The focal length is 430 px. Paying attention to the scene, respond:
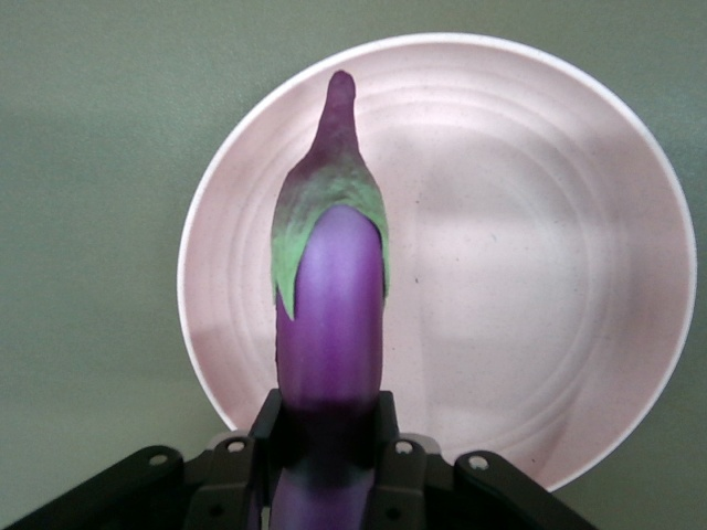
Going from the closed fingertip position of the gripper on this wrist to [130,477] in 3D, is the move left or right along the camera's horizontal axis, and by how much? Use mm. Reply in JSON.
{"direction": "left", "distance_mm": 44}

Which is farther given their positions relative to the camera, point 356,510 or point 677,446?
point 677,446

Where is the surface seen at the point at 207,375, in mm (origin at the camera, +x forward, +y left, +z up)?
(178, 62, -44)

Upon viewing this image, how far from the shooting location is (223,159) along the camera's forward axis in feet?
0.516

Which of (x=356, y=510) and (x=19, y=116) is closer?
(x=356, y=510)

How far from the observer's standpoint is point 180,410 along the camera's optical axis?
0.703ft

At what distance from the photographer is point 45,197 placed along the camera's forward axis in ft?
0.622

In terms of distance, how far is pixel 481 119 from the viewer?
16.0cm

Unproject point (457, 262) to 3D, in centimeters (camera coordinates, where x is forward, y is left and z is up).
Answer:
(17.9, -4.2, 0.3)

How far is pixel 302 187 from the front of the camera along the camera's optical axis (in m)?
0.119

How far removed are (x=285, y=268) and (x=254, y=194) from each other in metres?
0.065

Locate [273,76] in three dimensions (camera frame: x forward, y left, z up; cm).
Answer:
(17.1, 3.4, 7.8)

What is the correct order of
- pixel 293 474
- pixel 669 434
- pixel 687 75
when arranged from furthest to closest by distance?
pixel 669 434 > pixel 687 75 > pixel 293 474

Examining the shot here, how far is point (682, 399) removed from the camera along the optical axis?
0.647 ft

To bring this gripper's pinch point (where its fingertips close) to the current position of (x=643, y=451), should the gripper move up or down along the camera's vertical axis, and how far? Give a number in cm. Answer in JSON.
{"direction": "down", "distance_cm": 2.5}

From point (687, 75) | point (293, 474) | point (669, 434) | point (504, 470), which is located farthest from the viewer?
point (669, 434)

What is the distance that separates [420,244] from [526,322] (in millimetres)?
57

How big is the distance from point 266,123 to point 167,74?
5.4cm

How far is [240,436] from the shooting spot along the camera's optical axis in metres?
0.122

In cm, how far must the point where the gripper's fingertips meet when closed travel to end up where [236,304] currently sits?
6.7

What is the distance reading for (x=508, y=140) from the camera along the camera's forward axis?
16.2 centimetres

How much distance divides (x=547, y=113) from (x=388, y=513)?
5.51 inches

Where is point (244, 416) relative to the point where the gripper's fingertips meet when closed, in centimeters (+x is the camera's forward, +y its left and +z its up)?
(2.4, 3.9, -0.3)

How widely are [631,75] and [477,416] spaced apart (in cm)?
15.5

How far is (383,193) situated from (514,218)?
0.053 metres

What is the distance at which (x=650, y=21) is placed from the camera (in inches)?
6.25

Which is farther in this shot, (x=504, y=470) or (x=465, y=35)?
(x=465, y=35)
